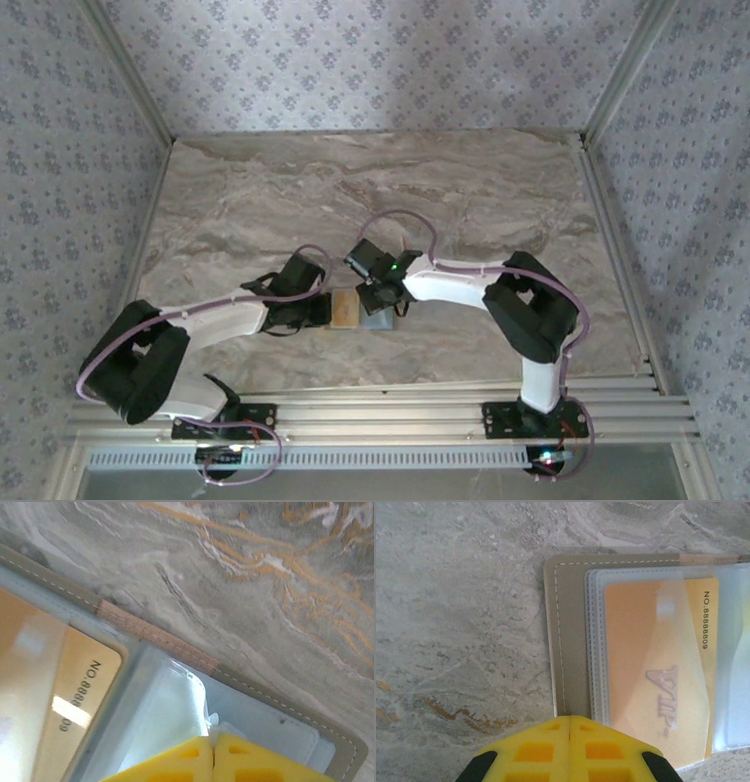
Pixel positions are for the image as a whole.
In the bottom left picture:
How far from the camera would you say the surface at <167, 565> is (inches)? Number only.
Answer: 4.2
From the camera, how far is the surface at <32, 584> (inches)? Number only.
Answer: 4.1
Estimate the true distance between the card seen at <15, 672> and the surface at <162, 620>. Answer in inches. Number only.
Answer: 1.9
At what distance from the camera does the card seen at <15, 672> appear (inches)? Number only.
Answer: 4.0
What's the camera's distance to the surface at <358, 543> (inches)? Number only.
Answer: 3.9
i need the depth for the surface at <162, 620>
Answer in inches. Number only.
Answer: 4.3
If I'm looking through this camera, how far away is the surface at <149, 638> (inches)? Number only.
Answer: 4.3
